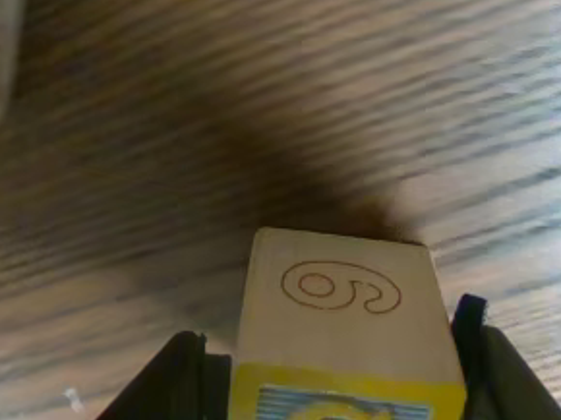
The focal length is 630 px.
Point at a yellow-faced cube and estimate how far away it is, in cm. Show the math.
Position in the image: (347, 399)
Edge pixels: (236, 357), (463, 381)
Size in the image = sqrt((463 - 236)^2 + (381 - 357)^2) = 228 px
Physical size: about 2.8 cm
Distance = focal length * physical size / size in the image = 630 * 2.8 / 228 = 7.7 cm
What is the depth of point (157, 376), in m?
0.079
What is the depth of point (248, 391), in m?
0.077
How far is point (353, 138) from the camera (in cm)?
10.1
